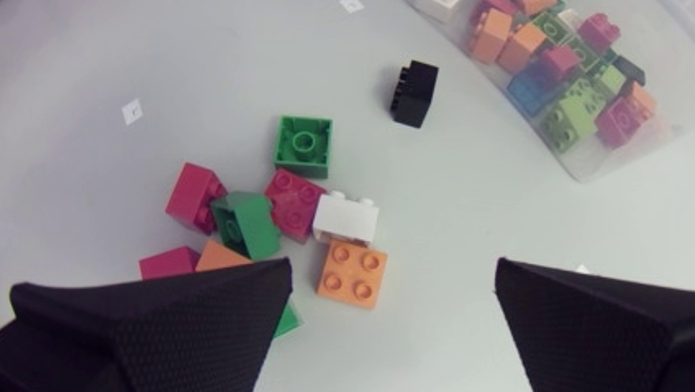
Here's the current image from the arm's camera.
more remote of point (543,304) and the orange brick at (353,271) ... orange brick at (353,271)
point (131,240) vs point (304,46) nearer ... point (131,240)
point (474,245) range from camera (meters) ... 0.22
